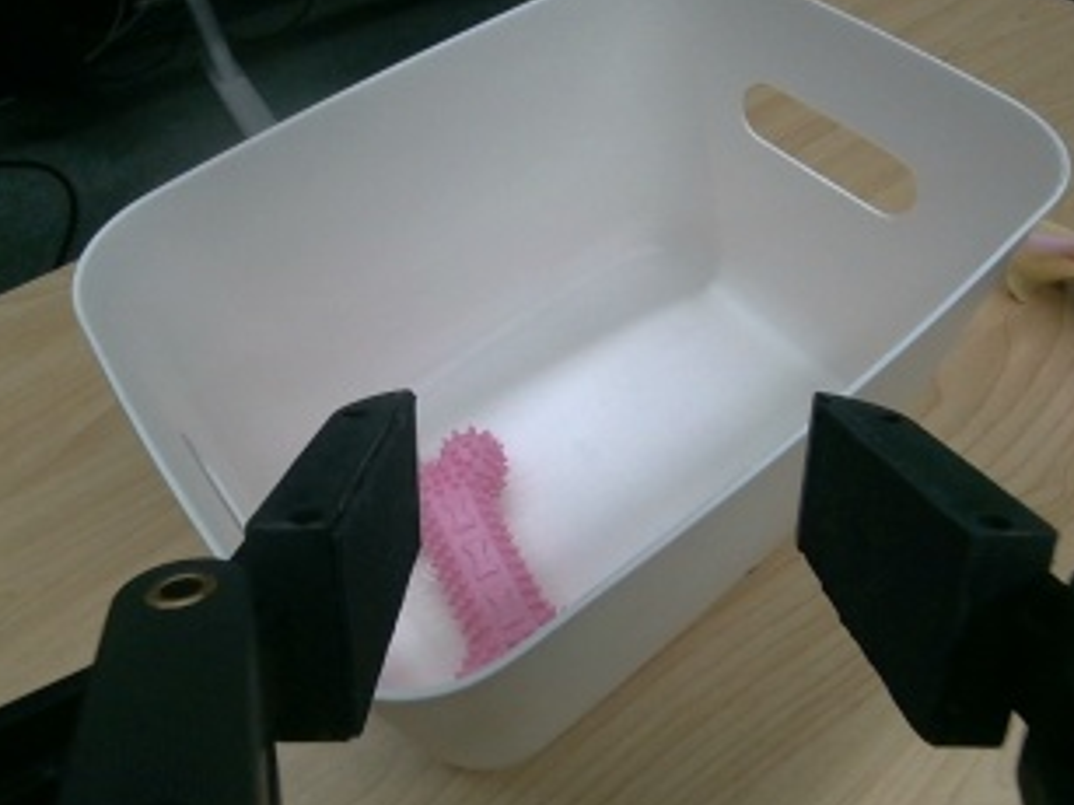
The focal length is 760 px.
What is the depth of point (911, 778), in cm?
26.6
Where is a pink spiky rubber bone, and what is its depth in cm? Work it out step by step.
Pixel: (498, 607)
Opposite edges: (431, 562), (512, 538)
Apparent size = √((512 - 431)² + (562 - 538)²) = 84 px
True size ≈ 3.2 cm
Depth = focal length · true size / apparent size = 760 · 3.2 / 84 = 29.0 cm
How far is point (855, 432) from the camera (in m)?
0.090
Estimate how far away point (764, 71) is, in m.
0.297
